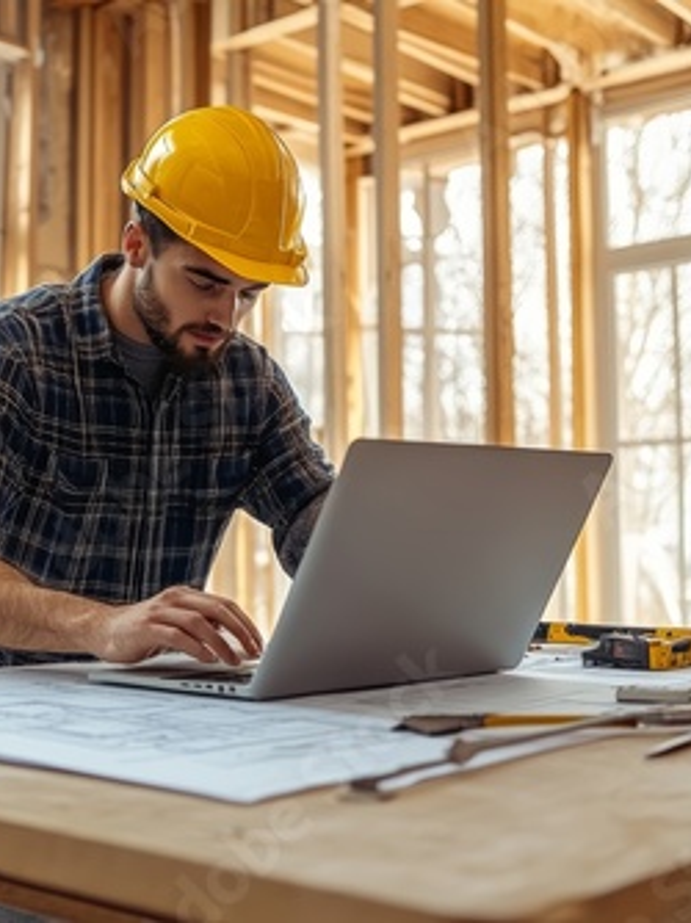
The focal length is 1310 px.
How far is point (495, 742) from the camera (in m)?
0.816
